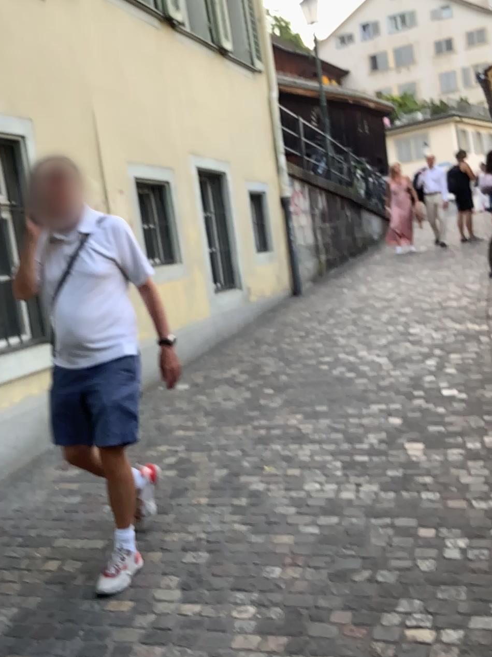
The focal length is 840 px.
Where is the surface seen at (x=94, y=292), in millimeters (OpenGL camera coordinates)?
(-615, 145, -3365)

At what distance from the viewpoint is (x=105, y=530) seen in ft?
12.7

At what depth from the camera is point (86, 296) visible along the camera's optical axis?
336 centimetres

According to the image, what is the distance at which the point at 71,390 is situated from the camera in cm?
337

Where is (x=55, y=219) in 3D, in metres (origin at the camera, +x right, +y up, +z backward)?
(-0.77, 0.44, -3.35)

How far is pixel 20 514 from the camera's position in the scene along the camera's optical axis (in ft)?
13.6

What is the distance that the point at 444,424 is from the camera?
4.83m

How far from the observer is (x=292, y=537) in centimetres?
359

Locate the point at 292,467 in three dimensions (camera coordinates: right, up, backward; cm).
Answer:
(25, -74, -447)

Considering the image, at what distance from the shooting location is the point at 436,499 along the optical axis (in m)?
3.82

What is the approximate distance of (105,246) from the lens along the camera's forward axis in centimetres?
332

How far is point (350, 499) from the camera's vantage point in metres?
3.94
